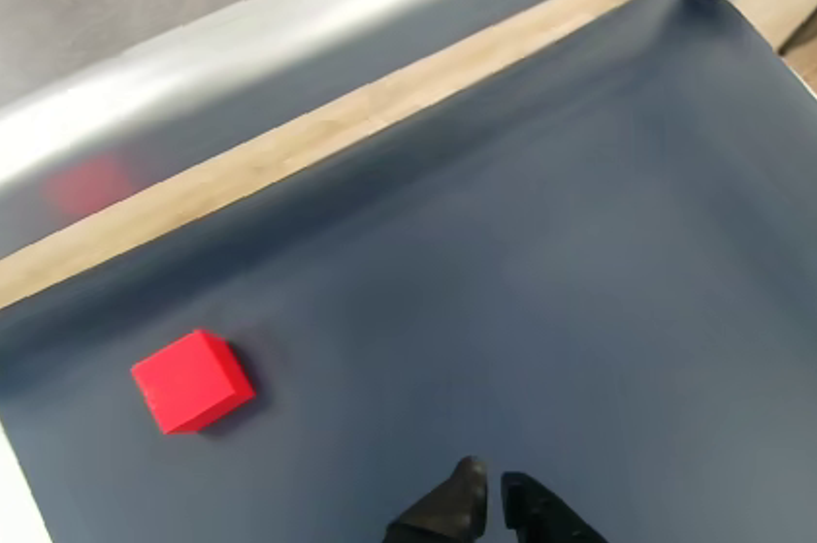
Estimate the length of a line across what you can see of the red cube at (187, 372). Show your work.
Real span ~ 3.6 cm
Edges: (170, 343), (216, 422)
Apparent span = sqrt((216 - 170)**2 + (422 - 343)**2) = 91 px
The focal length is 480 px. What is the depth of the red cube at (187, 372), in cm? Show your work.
Depth = focal length * real span / apparent span = 480 * 3.6 / 91 = 19.0 cm
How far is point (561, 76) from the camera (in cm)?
26.8
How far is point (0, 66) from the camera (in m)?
1.251
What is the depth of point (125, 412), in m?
0.212
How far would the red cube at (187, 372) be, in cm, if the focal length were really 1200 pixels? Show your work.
Depth = focal length * real span / apparent span = 1200 * 3.6 / 91 = 47.5 cm
